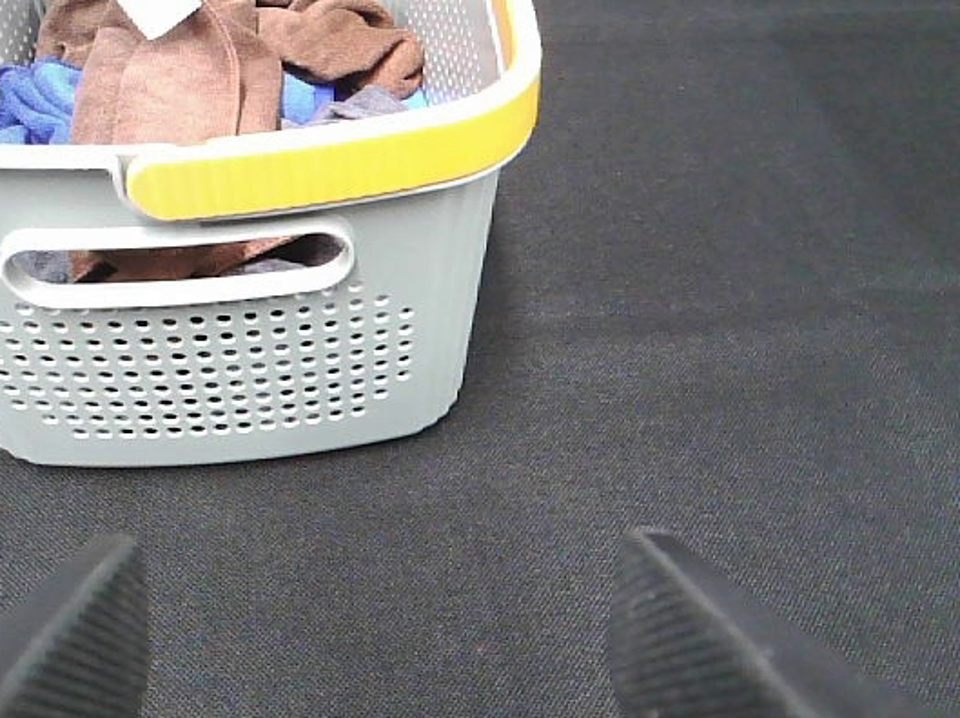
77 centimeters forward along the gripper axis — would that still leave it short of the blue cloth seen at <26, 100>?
No.
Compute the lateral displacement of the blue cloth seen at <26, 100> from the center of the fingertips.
Left by 18.0 centimeters.
